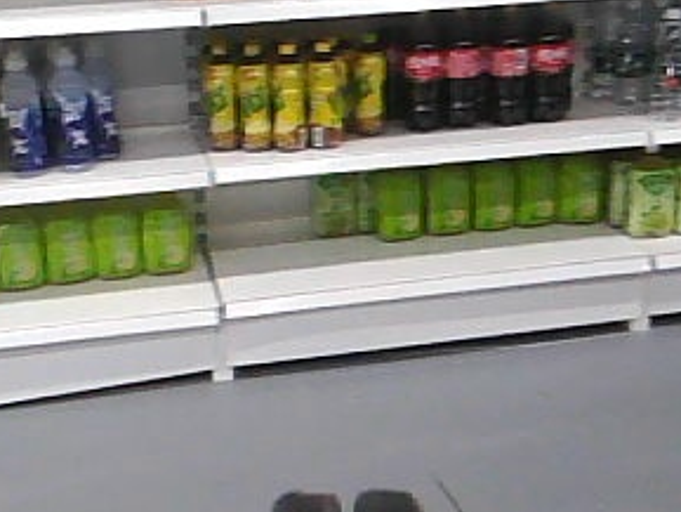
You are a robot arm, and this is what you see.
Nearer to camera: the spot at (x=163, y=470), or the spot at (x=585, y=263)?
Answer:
the spot at (x=163, y=470)
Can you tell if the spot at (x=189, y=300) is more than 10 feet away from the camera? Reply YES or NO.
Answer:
NO.
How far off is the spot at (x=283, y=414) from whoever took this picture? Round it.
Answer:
Around 7 feet.
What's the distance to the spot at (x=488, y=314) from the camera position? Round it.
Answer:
8 feet, roughly.
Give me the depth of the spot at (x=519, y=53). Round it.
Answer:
Depth: 8 feet.
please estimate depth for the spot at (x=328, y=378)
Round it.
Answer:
Roughly 8 feet.
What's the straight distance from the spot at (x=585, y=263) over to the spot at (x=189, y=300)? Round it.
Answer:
Straight line: 3 feet.
